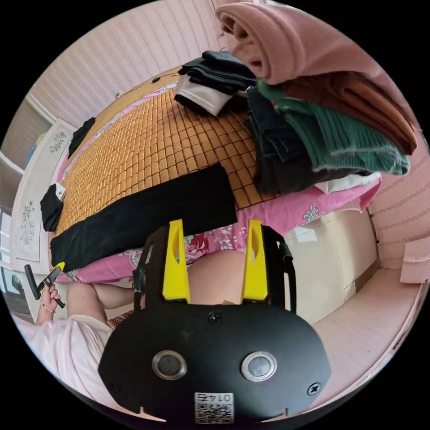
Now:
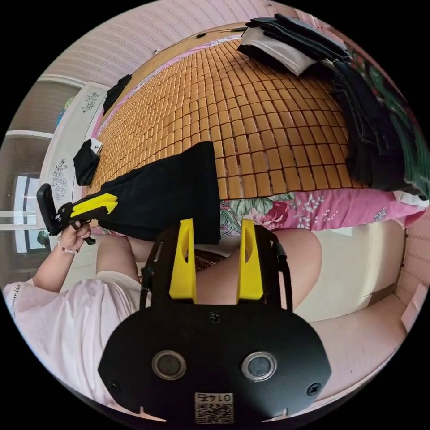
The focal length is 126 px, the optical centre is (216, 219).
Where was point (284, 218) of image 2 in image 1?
[206, 244]
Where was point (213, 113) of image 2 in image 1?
[148, 165]
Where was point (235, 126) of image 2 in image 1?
[162, 175]
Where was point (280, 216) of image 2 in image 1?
[202, 243]
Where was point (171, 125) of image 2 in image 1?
[118, 177]
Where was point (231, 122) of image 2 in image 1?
[159, 171]
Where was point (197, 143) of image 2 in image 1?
[135, 193]
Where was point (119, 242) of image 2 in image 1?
[85, 288]
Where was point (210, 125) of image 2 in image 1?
[145, 176]
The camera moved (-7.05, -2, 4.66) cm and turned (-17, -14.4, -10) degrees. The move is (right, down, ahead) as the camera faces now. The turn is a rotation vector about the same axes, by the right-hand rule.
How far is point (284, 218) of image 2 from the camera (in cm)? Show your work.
Same point in image 1: (206, 244)
Lens distortion: too large to triangulate
Depth: about 18.6 cm
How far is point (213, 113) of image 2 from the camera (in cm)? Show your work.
Same point in image 1: (148, 165)
Lens distortion: too large to triangulate
Depth: about 21.5 cm
